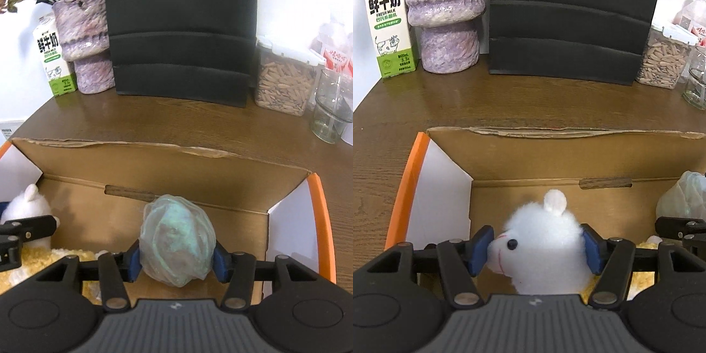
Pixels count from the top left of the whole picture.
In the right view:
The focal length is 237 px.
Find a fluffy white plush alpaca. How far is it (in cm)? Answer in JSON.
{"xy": [542, 245], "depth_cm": 12.8}
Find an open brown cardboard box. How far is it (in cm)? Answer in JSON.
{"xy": [570, 152], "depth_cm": 19.5}
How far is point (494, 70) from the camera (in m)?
0.363
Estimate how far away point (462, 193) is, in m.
0.189
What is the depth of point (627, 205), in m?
0.218
